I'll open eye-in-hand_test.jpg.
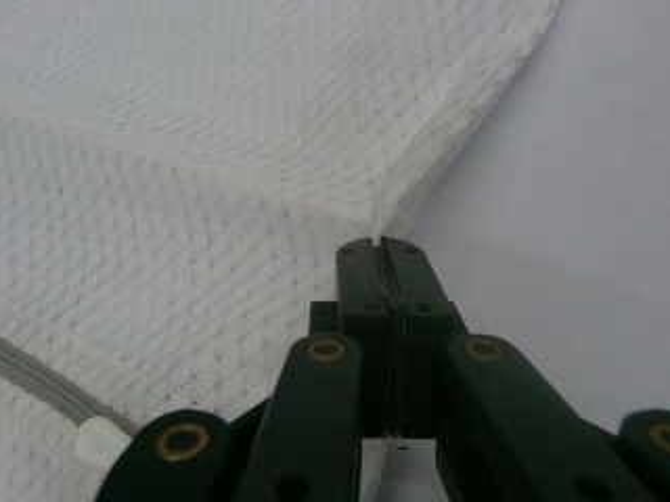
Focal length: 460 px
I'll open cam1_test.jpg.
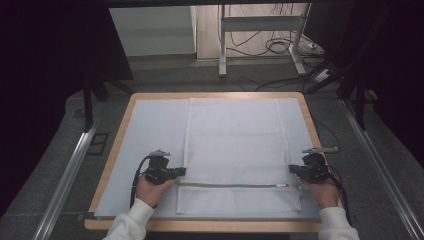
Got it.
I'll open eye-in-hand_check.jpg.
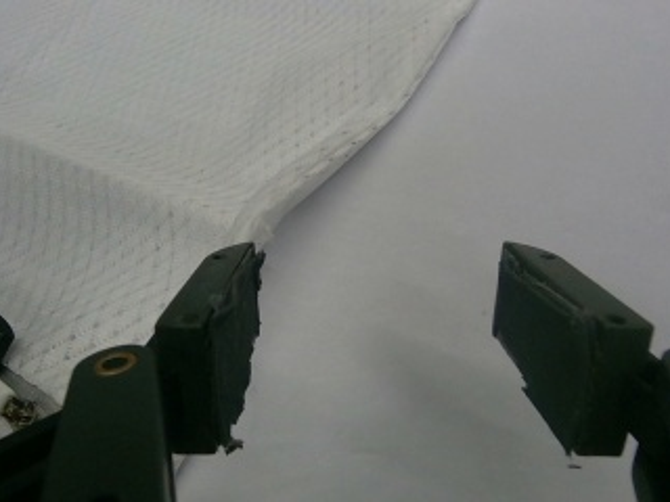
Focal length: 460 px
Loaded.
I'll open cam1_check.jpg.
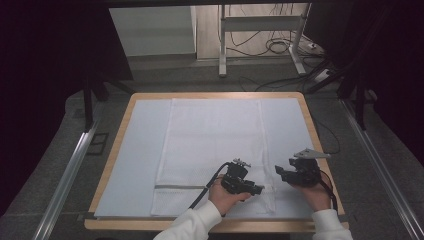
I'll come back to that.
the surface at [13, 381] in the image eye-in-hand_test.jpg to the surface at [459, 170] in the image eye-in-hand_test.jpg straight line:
15 centimetres
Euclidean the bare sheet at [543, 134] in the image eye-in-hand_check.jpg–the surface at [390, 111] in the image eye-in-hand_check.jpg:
6 centimetres
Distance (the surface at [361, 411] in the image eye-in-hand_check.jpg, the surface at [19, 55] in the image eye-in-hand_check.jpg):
24 centimetres
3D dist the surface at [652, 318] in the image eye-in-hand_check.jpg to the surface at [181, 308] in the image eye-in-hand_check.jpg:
15 centimetres
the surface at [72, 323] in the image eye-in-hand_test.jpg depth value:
14 centimetres
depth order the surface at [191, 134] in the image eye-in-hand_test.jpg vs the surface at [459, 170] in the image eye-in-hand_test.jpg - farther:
the surface at [191, 134] in the image eye-in-hand_test.jpg
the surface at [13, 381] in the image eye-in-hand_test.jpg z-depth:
13 centimetres
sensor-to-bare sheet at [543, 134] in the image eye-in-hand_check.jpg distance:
19 centimetres
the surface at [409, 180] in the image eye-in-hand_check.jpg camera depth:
18 centimetres
